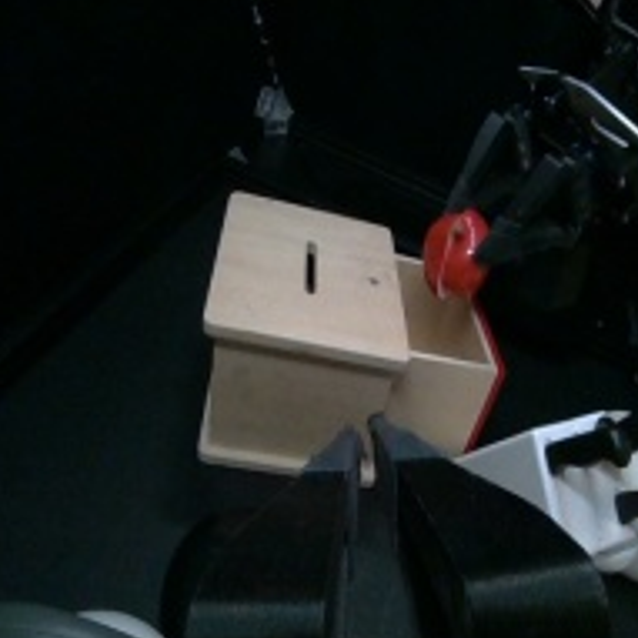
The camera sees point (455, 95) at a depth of 83.9cm.
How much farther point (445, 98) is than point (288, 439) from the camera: 41.2cm.
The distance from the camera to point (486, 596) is 5.8cm.
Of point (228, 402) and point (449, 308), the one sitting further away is point (449, 308).
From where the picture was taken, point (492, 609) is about 5.8cm away.
